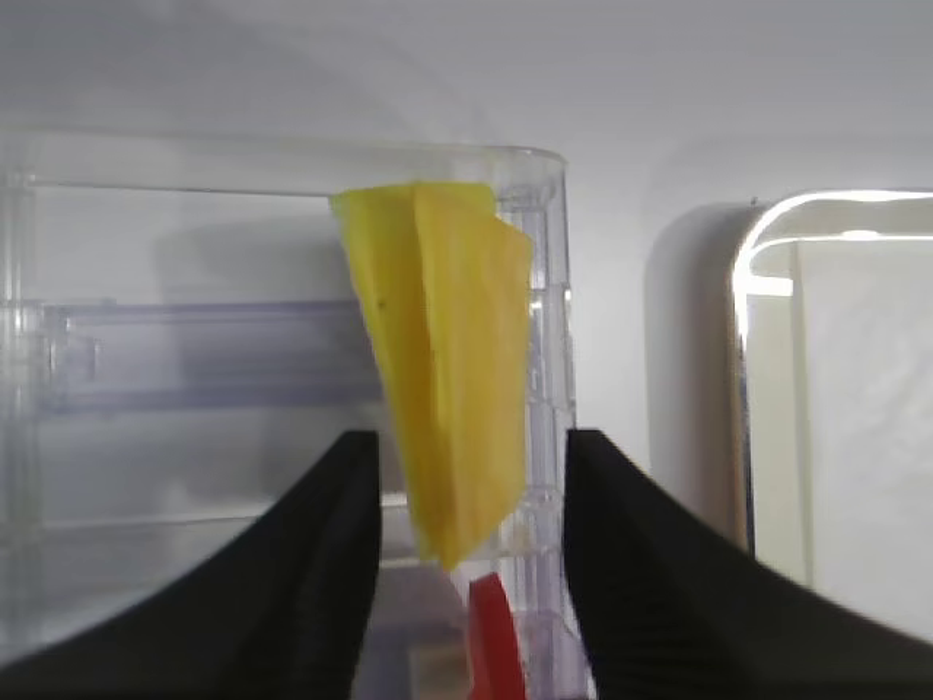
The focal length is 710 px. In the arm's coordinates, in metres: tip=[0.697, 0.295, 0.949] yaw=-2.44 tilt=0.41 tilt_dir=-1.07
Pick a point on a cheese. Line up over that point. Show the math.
Cheese: at (439, 358)
Spot straight below the gripper: (456, 446)
Error right in the picture ≈ -0.003 m
Error up in the picture ≈ 0.020 m
Picture right, in the arm's axes = (cos(yaw), sin(yaw)) = (cos(-2.44), sin(-2.44)) = (-0.764, -0.645)
Picture up, in the arm's axes = (-sin(yaw), cos(yaw)) = (0.645, -0.764)
Move = error right × picture right + error up × picture up = -0.003 × (-0.764, -0.645) + 0.020 × (0.645, -0.764) = (0.015, -0.013) m
Goal = tip + move = (0.697, 0.295) + (0.015, -0.013) = (0.712, 0.282) m
Distance to move = √(0.015² + (-0.013)²) = 0.01985 m
Already lined up (within 0.02 m)? 0.01985 < 0.02, so yes
